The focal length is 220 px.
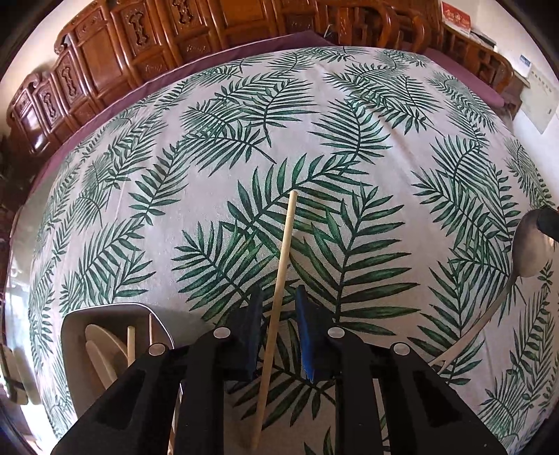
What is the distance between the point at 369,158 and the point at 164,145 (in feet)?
0.750

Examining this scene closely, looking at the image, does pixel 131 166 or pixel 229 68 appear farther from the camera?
pixel 229 68

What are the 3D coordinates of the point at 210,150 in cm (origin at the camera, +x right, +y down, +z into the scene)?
(-6.9, -8.9, 19.8)

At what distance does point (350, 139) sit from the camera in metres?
0.183

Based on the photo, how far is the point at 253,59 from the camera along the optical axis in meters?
0.294

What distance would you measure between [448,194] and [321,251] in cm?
13.4

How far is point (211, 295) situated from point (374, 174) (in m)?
0.160

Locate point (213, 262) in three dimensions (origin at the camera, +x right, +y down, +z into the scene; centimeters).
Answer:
(-4.7, 1.7, 15.0)

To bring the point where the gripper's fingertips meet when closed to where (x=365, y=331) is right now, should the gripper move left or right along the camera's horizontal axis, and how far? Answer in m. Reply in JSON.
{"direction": "right", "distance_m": 0.055}

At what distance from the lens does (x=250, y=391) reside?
0.112 metres

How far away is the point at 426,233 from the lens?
0.138m

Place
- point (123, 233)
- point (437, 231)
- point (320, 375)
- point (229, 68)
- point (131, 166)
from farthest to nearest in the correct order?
point (229, 68) > point (131, 166) > point (123, 233) > point (437, 231) > point (320, 375)

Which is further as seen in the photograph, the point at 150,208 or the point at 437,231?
the point at 150,208

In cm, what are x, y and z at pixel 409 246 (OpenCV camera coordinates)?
(9.6, 0.6, 13.6)

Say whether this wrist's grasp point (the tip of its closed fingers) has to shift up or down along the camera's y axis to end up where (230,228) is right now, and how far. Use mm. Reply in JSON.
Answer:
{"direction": "up", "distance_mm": 42}

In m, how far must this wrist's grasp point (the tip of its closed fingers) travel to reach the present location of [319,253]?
0.039

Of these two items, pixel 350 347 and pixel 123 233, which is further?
pixel 123 233

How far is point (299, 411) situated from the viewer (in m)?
0.104

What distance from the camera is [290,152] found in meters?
0.183

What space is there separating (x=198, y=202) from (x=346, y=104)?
0.642 ft

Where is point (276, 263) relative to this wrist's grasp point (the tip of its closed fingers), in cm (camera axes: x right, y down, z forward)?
(-0.2, -1.8, 1.4)

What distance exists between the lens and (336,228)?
0.488 feet

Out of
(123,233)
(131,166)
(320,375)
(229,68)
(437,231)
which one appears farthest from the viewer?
(229,68)

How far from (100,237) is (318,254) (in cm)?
22.7

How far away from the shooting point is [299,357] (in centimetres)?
11.9

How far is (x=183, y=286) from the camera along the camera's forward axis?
0.478 ft

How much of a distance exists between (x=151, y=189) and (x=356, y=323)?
0.217 m
